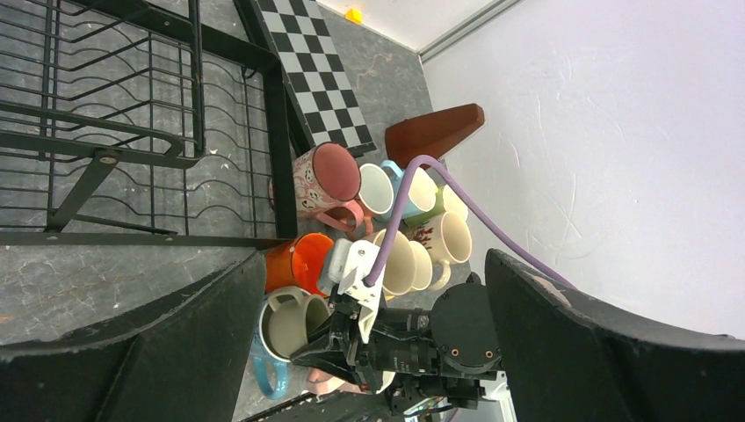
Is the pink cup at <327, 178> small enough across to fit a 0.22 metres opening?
Yes
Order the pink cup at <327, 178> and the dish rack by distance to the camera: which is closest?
dish rack
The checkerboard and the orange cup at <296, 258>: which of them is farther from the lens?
checkerboard
